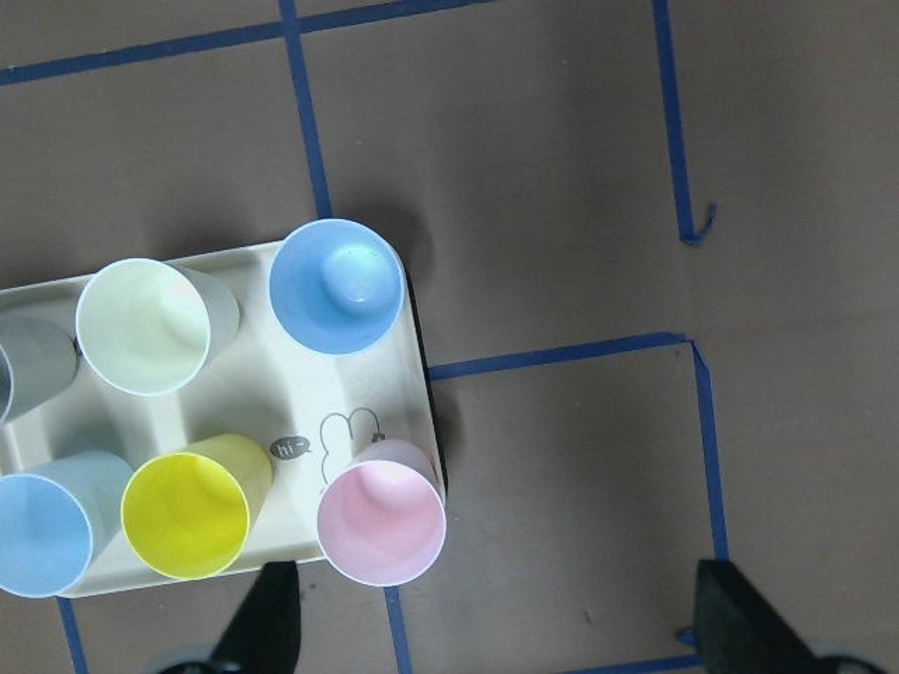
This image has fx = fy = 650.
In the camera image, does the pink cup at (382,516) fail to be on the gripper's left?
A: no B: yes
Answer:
A
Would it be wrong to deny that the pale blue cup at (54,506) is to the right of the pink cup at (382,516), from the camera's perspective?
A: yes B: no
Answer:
B
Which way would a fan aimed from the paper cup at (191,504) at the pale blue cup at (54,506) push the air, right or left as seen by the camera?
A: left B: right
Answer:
A
